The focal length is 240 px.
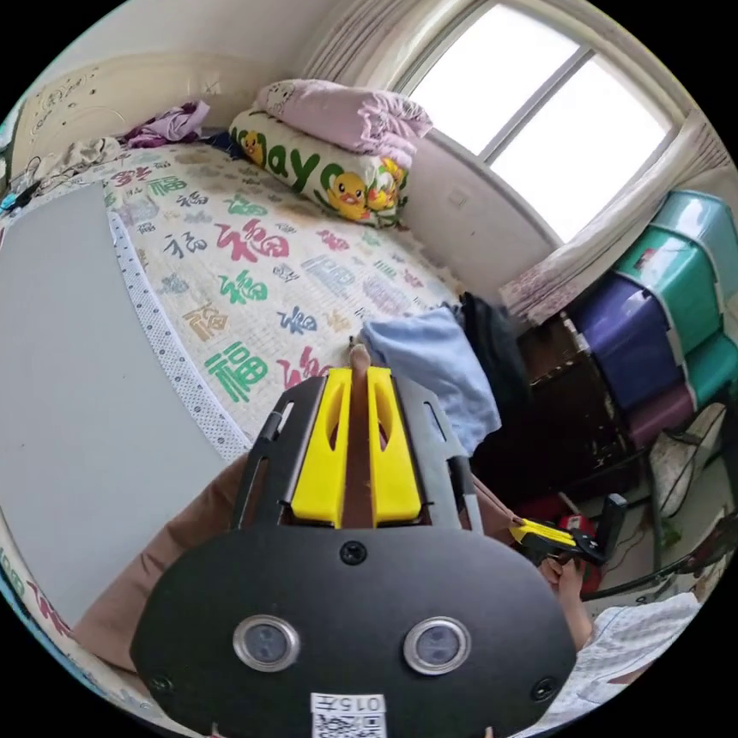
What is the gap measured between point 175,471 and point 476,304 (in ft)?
2.56

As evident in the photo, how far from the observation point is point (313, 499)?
63 millimetres

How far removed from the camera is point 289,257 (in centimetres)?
62.8

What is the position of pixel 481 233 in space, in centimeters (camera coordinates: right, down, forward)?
(63.5, -74.4, 113.5)

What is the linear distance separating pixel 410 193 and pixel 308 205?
0.69 metres

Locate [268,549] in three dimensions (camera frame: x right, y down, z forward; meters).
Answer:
(-0.024, 0.044, 0.046)

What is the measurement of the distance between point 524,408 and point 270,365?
81.6 cm

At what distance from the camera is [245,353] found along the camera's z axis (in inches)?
16.60

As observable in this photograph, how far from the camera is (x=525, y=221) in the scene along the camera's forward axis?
98.8 centimetres

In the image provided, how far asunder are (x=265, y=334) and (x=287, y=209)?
0.62 m

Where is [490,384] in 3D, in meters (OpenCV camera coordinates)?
(0.357, 0.047, 0.659)

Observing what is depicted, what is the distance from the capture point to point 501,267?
1.16 m

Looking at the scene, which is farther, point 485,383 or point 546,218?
point 546,218

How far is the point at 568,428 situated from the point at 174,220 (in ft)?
4.92

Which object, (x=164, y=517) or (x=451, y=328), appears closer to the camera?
(x=164, y=517)

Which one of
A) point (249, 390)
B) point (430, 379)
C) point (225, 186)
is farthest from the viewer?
point (225, 186)

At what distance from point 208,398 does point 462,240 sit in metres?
1.41

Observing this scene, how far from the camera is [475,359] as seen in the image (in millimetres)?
619

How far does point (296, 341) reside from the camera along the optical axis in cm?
49.6

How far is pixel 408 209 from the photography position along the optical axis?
1248 mm

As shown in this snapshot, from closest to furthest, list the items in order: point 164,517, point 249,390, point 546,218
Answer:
point 164,517
point 249,390
point 546,218

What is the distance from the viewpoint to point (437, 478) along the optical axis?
0.07m

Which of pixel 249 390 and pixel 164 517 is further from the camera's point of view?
pixel 249 390
